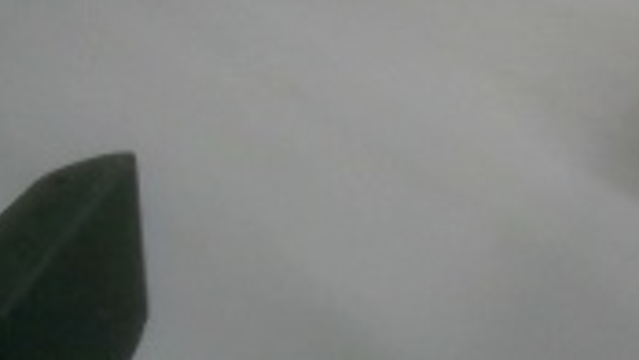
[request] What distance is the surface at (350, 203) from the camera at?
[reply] 0.231 m
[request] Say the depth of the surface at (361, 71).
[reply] 0.273 m
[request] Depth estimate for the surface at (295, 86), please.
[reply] 0.268 m
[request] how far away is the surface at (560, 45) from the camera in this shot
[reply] 0.283 m
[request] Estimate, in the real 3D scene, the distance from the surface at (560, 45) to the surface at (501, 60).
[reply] 0.024 m
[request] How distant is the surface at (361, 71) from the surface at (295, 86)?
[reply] 0.024 m
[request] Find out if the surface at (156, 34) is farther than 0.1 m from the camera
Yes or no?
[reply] yes
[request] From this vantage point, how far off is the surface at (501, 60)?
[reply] 0.277 m
